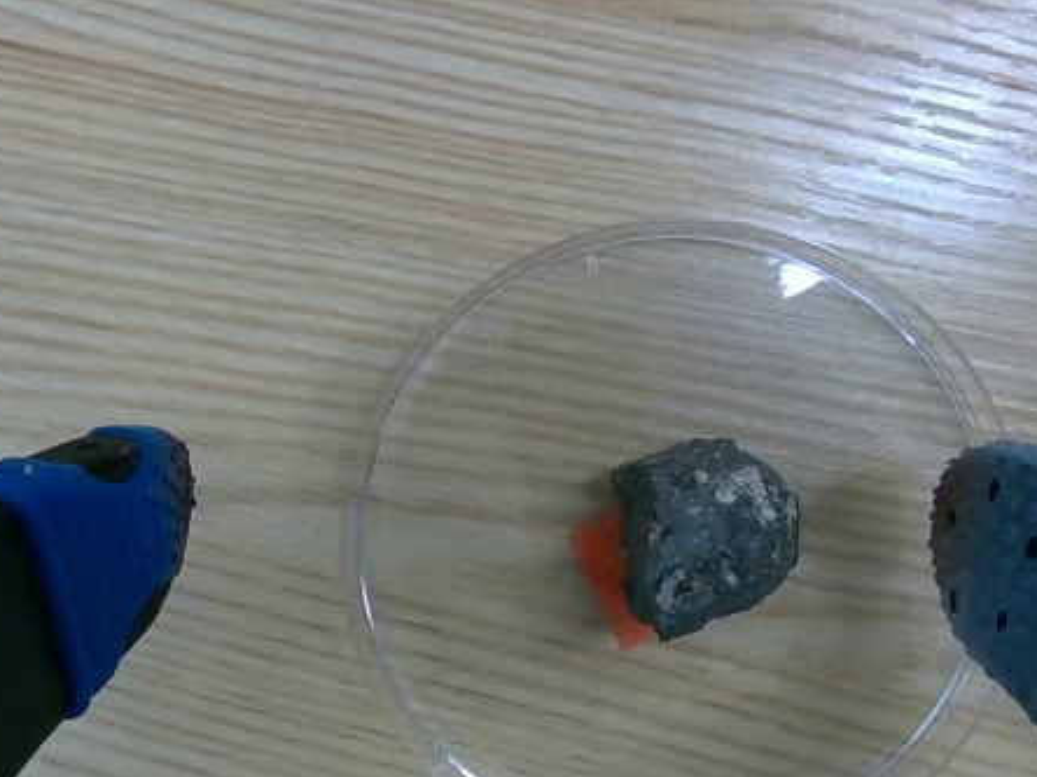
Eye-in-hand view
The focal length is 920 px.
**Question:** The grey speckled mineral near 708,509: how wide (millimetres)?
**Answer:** 22

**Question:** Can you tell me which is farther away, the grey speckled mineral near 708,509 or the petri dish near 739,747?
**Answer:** petri dish

